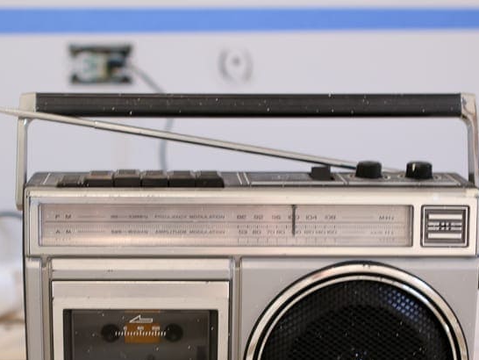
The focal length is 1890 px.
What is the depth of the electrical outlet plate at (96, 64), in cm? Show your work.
Opposite edges: (68, 52), (132, 52)
Actual span ≈ 5.9 cm
Span in pixels = 132 − 68 = 64 px
Depth = focal length × actual span ÷ span in pixels = 1890 × 5.9 ÷ 64 = 174.2 cm
